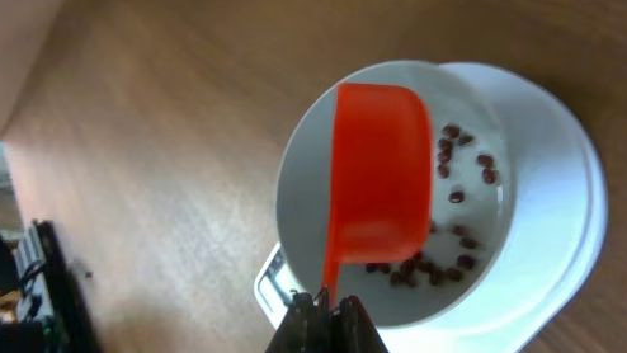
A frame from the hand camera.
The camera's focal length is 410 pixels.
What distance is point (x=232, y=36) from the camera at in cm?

42.4 cm

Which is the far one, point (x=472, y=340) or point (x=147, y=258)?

point (x=147, y=258)

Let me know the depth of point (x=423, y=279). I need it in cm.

20.5 cm

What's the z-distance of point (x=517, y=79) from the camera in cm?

20.0 cm

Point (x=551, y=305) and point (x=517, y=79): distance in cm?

10.9 cm

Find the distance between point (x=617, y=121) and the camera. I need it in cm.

20.2 cm

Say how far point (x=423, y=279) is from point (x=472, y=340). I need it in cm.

3.9 cm

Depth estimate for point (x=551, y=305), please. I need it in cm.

18.5 cm

